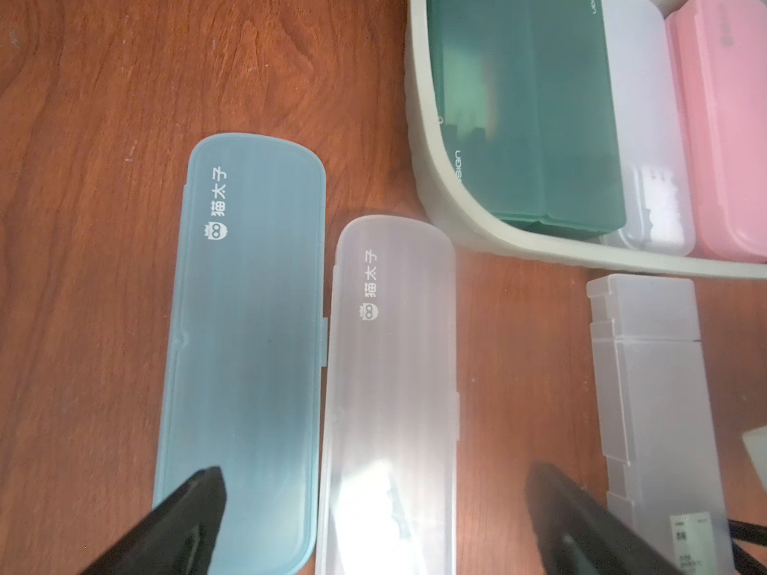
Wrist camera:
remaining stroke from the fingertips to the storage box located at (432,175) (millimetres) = 109
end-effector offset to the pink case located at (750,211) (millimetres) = right 290, up 26 and forward 191
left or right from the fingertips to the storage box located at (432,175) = right
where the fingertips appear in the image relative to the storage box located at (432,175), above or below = below
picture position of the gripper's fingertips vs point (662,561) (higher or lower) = higher
